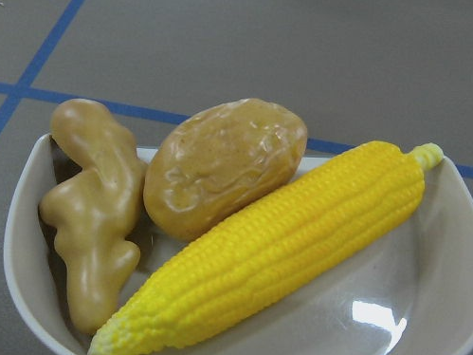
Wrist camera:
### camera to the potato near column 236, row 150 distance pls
Roughly 20.4 cm

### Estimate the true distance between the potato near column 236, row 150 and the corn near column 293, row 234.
Roughly 4.7 cm

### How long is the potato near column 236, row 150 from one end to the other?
Roughly 8.6 cm

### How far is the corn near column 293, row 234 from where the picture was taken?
Roughly 19.2 cm

